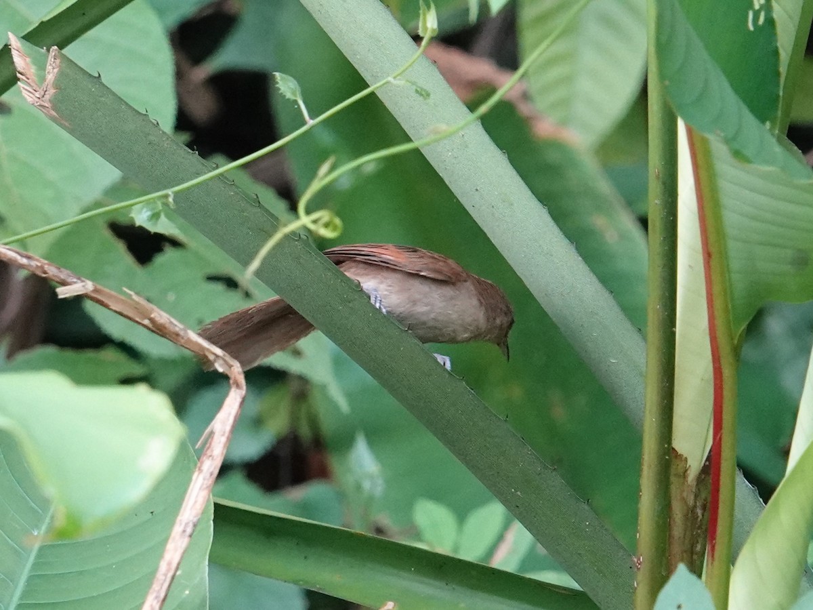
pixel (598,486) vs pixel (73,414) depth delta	35.8 centimeters
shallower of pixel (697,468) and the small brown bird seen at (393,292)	pixel (697,468)
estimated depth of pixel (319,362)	60.4 centimeters
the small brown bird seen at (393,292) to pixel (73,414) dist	36.0 centimeters
